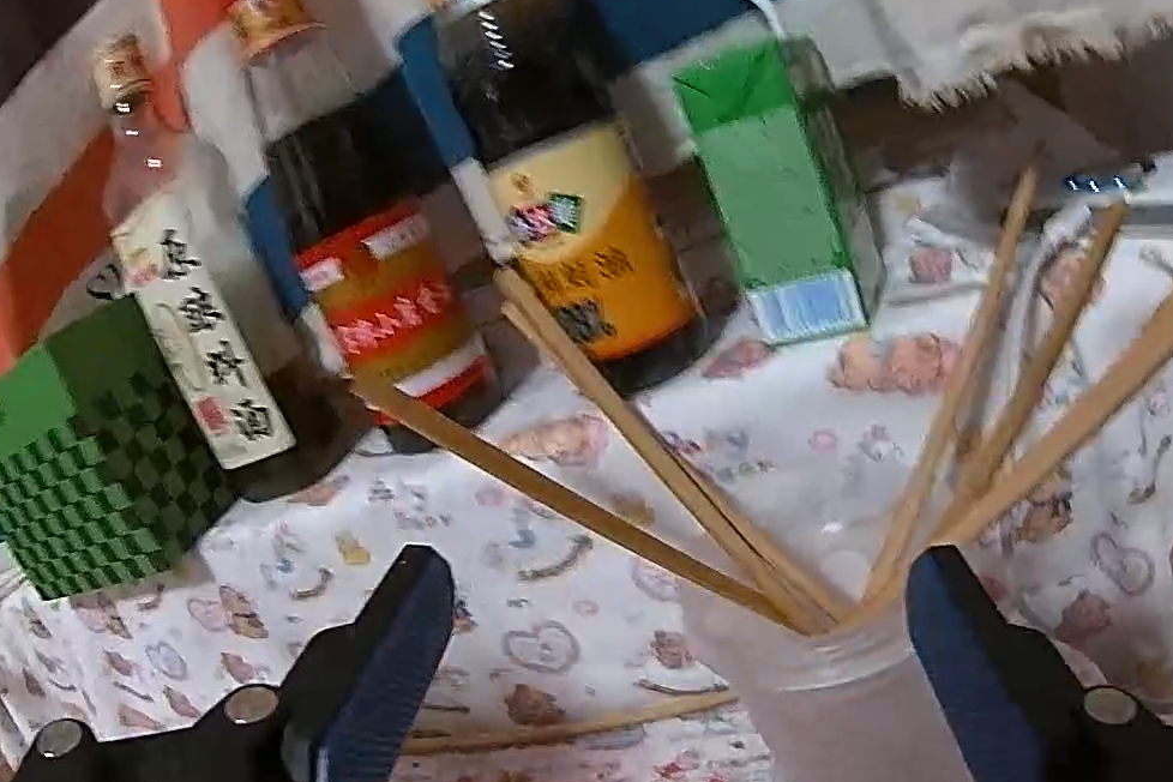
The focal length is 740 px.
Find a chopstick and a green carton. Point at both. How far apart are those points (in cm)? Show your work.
Chopstick: pixel (517, 469), depth: about 20.9 cm
Green carton: pixel (798, 220), depth: about 25.0 cm
Offset in the image plane: about 11.9 cm
Depth offset = 25.0 - 20.9 = 4.1 cm
Total distance = sqrt(offset in the image plane^2 + depth offset^2) = sqrt(11.9^2 + 4.1^2) = 12.6 cm
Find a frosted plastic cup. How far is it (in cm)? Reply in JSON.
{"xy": [850, 723], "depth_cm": 19.8}
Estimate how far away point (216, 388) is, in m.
0.31
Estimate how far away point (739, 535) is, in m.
0.25
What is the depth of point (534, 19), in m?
0.24
